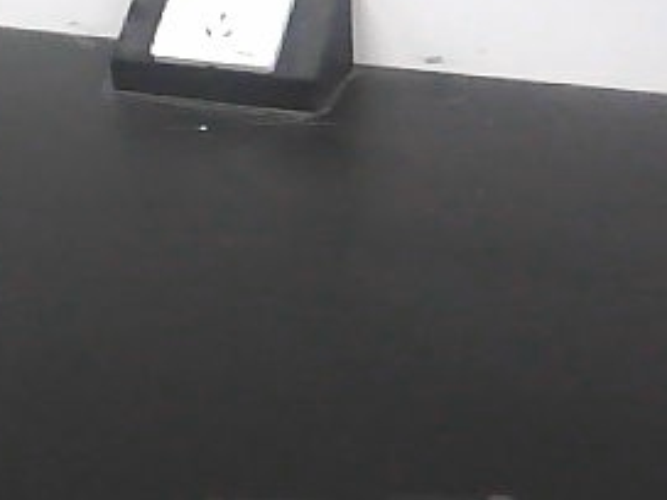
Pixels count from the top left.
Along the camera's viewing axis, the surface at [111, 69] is 840mm out.
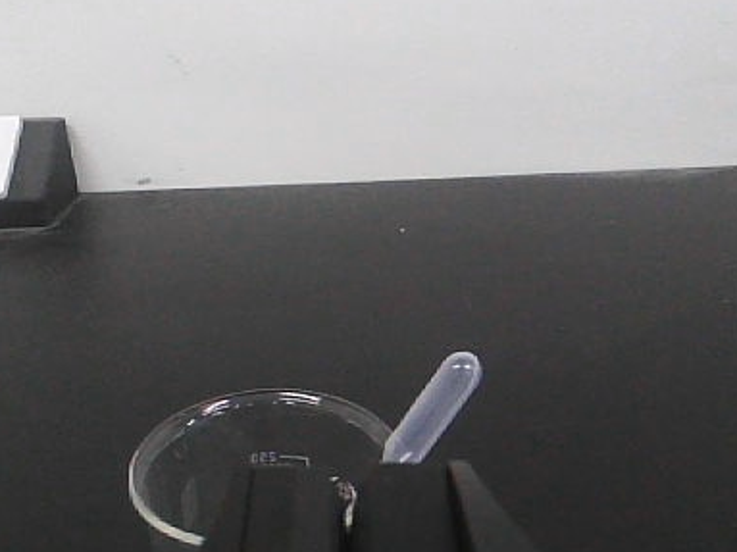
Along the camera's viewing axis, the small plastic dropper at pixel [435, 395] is 258mm out.
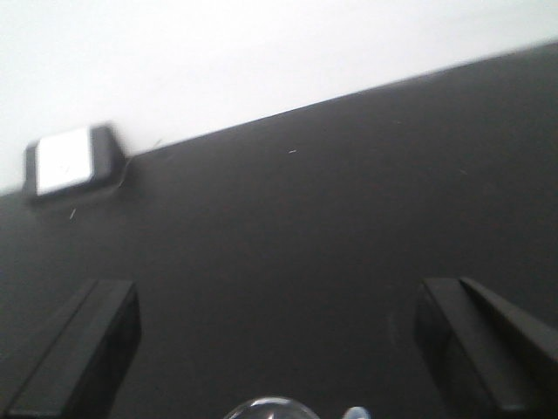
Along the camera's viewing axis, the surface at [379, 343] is 361mm out.
